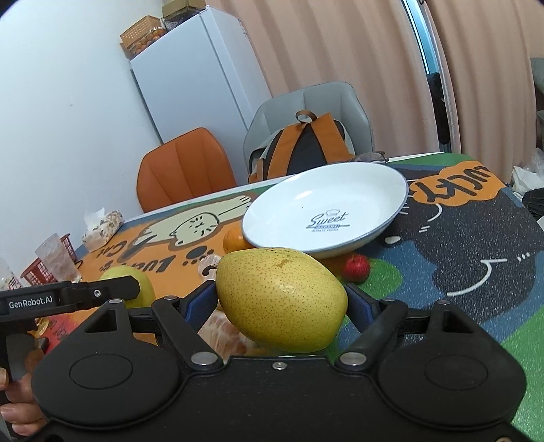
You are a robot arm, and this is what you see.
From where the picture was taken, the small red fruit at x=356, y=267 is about 21.5 centimeters away.
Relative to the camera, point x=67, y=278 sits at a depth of 41.7 centimeters.
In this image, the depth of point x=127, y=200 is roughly 101.2 centimeters.
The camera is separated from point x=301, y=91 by 84.5 centimeters.
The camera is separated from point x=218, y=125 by 110.8 centimeters.
